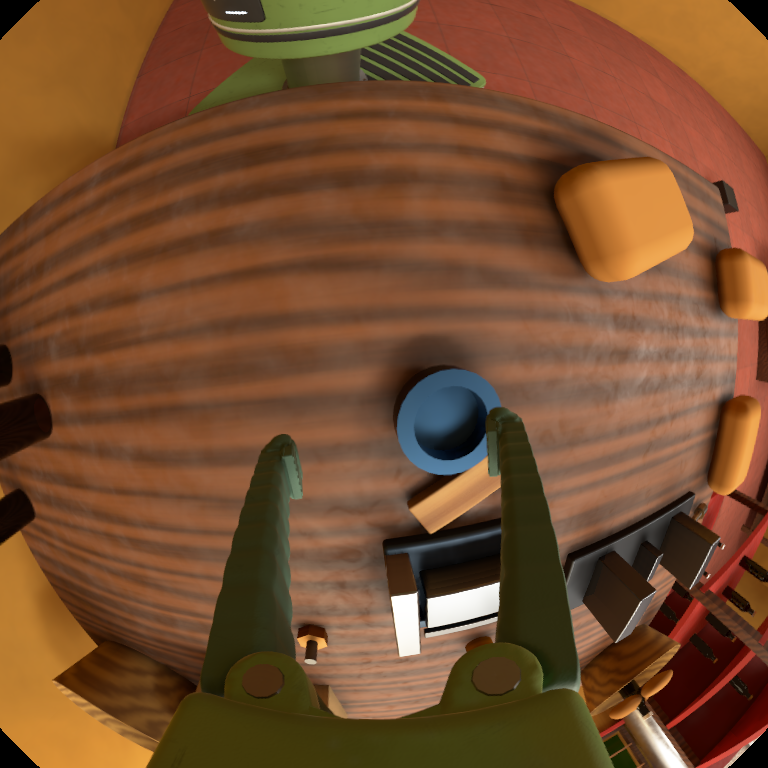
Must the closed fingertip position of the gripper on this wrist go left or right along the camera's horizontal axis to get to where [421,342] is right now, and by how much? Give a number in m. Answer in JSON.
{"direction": "right", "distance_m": 0.032}

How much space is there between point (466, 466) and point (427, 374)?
104mm

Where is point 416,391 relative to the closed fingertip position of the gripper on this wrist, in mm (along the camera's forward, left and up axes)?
(55, -24, 41)

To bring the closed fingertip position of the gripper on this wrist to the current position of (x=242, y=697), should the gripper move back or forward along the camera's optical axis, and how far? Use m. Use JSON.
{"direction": "back", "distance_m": 0.196}

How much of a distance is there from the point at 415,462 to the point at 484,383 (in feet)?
0.334

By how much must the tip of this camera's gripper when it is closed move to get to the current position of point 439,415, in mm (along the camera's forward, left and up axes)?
(90, -52, 15)

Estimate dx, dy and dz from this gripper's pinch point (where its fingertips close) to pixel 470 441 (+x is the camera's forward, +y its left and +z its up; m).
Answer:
(0.089, -0.086, -0.014)

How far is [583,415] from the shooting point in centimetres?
34.6

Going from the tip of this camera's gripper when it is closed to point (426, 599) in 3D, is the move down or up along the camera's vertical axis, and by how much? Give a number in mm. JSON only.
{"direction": "down", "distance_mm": 197}

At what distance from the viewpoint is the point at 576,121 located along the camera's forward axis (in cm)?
27.2

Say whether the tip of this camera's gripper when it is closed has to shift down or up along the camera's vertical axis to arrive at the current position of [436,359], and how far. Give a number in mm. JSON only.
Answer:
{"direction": "up", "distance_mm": 73}

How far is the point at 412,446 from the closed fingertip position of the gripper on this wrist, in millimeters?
69

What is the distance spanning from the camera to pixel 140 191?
0.247 metres

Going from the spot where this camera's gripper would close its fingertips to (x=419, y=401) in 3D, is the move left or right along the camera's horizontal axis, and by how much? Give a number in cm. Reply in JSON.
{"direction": "right", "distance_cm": 2.7}

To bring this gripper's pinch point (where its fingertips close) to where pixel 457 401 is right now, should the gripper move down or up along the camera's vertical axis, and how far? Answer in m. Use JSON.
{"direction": "up", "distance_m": 0.029}

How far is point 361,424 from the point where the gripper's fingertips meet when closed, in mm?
97

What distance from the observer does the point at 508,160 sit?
0.922 ft

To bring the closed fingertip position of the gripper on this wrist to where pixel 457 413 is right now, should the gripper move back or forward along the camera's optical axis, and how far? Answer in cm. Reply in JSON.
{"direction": "forward", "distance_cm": 9.1}

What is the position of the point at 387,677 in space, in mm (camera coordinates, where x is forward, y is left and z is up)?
(421, -7, -582)

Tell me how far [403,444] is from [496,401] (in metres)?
0.101
